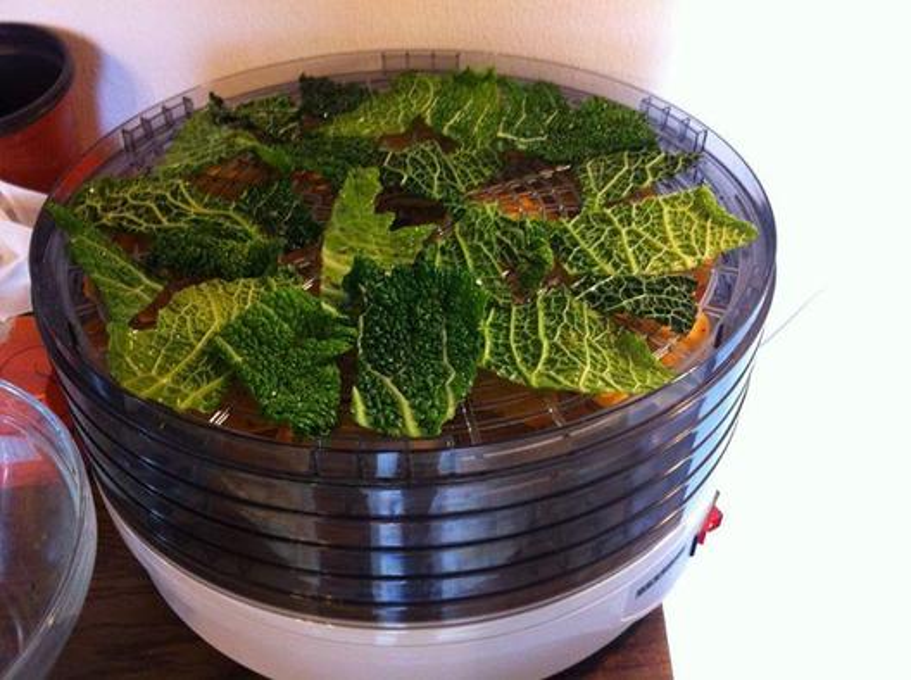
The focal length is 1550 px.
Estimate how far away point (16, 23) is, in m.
0.92
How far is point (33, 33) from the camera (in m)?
0.92
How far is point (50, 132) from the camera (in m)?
0.91
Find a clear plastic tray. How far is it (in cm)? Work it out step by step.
Location: (451, 482)
Edges: (88, 446), (741, 399)
Span in pixels = √((741 - 88)² + (446 - 399)²) = 655 px
True span ≈ 30.0 cm
Distance from the camera = focal length × true span / span in pixels = 1550 × 30.0 / 655 = 71.0 cm
